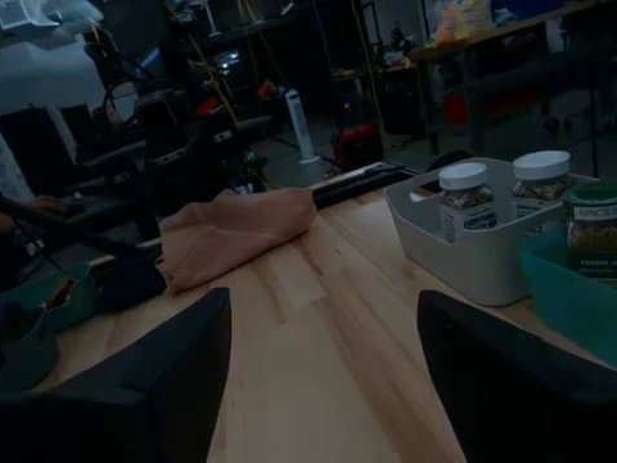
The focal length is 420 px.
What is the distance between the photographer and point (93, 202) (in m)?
1.146

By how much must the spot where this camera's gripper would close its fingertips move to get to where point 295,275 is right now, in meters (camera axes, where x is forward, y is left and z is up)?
(0.433, 0.024, -0.038)

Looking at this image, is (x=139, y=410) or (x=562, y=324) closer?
(x=139, y=410)

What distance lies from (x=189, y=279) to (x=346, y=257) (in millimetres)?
227

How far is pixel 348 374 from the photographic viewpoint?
0.350 meters

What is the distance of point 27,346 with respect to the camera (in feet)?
1.504

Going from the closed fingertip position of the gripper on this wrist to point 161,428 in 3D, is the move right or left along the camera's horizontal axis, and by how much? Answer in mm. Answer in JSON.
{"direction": "left", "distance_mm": 28}

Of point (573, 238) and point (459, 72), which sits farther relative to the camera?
point (459, 72)

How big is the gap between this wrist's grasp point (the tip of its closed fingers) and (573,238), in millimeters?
265

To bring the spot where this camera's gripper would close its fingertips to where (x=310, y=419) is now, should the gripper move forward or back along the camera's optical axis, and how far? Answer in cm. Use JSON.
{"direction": "forward", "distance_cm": 20.6}

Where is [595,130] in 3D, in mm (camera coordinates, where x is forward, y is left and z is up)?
(2943, -1981, 697)

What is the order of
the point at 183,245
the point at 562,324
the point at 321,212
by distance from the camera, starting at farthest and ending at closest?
1. the point at 321,212
2. the point at 183,245
3. the point at 562,324

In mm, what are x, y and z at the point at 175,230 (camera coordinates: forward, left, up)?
(678, 219, 1)

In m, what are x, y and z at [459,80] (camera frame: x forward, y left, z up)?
(2.836, -1.009, 1.012)

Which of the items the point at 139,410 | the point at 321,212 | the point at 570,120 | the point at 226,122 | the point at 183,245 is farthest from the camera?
the point at 570,120

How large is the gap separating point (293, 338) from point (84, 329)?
33.9cm

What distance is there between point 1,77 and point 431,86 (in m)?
3.696

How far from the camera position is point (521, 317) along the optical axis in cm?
36.0

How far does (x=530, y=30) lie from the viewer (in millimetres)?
2631

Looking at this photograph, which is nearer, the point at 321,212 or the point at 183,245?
the point at 183,245

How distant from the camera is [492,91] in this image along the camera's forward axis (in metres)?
2.678

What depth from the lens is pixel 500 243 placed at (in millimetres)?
352

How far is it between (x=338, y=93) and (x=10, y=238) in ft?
10.919

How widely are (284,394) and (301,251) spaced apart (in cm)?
28.5

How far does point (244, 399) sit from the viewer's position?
0.354 metres

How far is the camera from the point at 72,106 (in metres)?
3.846

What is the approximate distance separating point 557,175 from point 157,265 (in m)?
0.523
